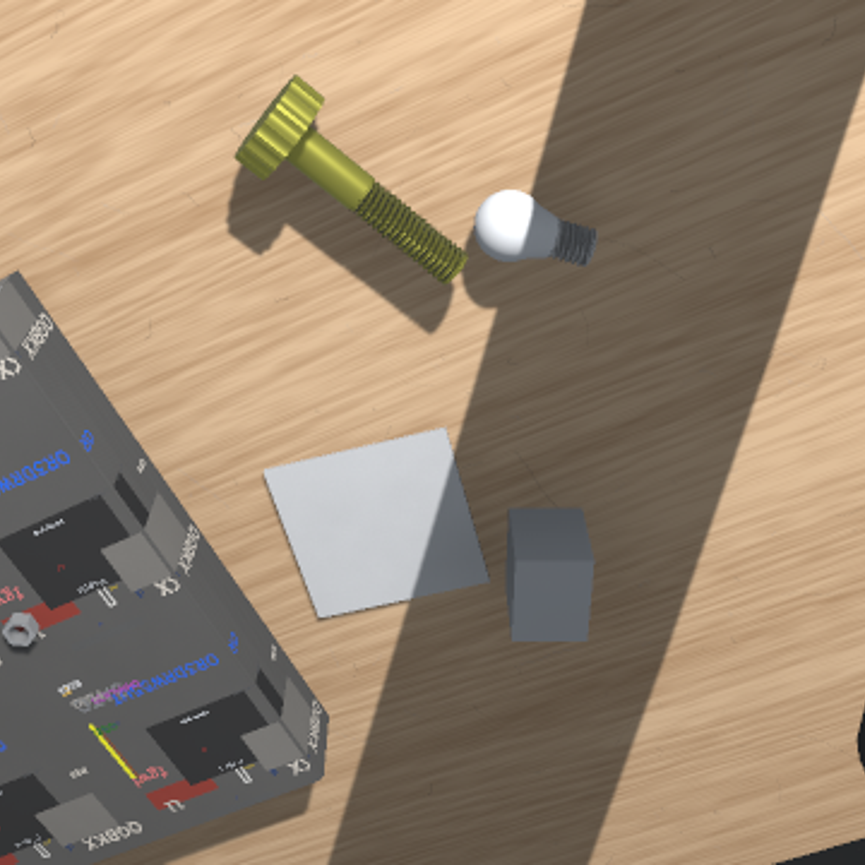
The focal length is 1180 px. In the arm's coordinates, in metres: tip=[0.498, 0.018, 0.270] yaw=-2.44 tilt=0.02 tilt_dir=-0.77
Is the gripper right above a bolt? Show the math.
Bolt: at (342, 179)
Going straight down, the gripper lands at: (380, 69)
Offset right in the picture ~ -0.011 m
Offset up in the picture ~ -0.026 m
Picture right, in the arm's axes = (cos(yaw), sin(yaw)) = (cos(-2.44), sin(-2.44)) = (-0.764, -0.645)
Picture up, in the arm's axes = (-sin(yaw), cos(yaw)) = (0.645, -0.764)
Move = offset right * picture right + offset up * picture up = -0.011 * (-0.764, -0.645) + (-0.026) * (0.645, -0.764) = (-0.008, 0.027) m
Target = tip + move = (0.498, 0.018) + (-0.008, 0.027) = (0.490, 0.045) m
Distance to move = sqrt((-0.008)**2 + 0.027**2) = 0.028 m
Lined up (within 0.02 m)? 0.028 >= 0.02, so no
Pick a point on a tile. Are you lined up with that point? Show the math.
Tile: at (378, 522)
Going straight down, the gripper lands at: (380, 69)
Offset right in the picture ~ -0.004 m
Offset up in the picture ~ -0.152 m
Picture right, in the arm's axes = (cos(yaw), sin(yaw)) = (cos(-2.44), sin(-2.44)) = (-0.764, -0.645)
Picture up, in the arm's axes = (-sin(yaw), cos(yaw)) = (0.645, -0.764)
Move = offset right * picture right + offset up * picture up = -0.004 * (-0.764, -0.645) + (-0.152) * (0.645, -0.764) = (-0.095, 0.119) m
Target = tip + move = (0.498, 0.018) + (-0.095, 0.119) = (0.403, 0.137) m
Distance to move = sqrt((-0.095)**2 + 0.119**2) = 0.152 m
Lined up (within 0.02 m)? 0.152 >= 0.02, so no
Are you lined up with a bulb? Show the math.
Bulb: at (529, 231)
Going straight down, the gripper lands at: (380, 69)
Offset right in the picture ~ 0.042 m
Offset up in the picture ~ -0.042 m
Picture right, in the arm's axes = (cos(yaw), sin(yaw)) = (cos(-2.44), sin(-2.44)) = (-0.764, -0.645)
Picture up, in the arm's axes = (-sin(yaw), cos(yaw)) = (0.645, -0.764)
Move = offset right * picture right + offset up * picture up = 0.042 * (-0.764, -0.645) + (-0.042) * (0.645, -0.764) = (-0.059, 0.005) m
Target = tip + move = (0.498, 0.018) + (-0.059, 0.005) = (0.439, 0.023) m
Distance to move = sqrt((-0.059)**2 + 0.005**2) = 0.059 m
Lined up (within 0.02 m)? 0.059 >= 0.02, so no
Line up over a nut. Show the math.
Nut: at (18, 635)
Going straight down, the gripper lands at: (380, 69)
Offset right in the picture ~ -0.124 m
Offset up in the picture ~ -0.174 m
Picture right, in the arm's axes = (cos(yaw), sin(yaw)) = (cos(-2.44), sin(-2.44)) = (-0.764, -0.645)
Picture up, in the arm's axes = (-sin(yaw), cos(yaw)) = (0.645, -0.764)
Move = offset right * picture right + offset up * picture up = -0.124 * (-0.764, -0.645) + (-0.174) * (0.645, -0.764) = (-0.017, 0.213) m
Target = tip + move = (0.498, 0.018) + (-0.017, 0.213) = (0.481, 0.231) m
Distance to move = sqrt((-0.017)**2 + 0.213**2) = 0.214 m
Lined up before the move (within 0.02 m)? 0.214 >= 0.02, so no
